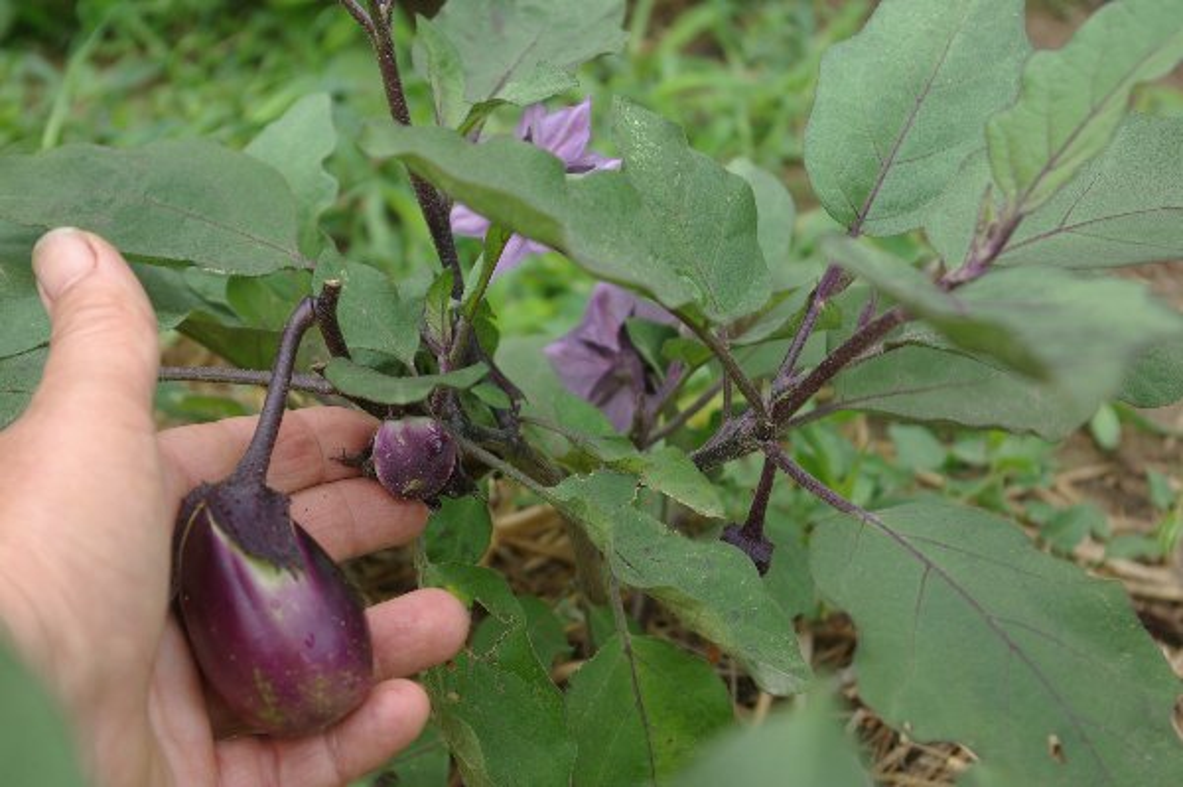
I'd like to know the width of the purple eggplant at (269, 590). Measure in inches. 2.0 inches
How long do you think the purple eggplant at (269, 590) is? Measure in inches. 4.8 inches
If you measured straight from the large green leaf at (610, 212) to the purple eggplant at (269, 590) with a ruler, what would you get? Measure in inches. 5.9 inches
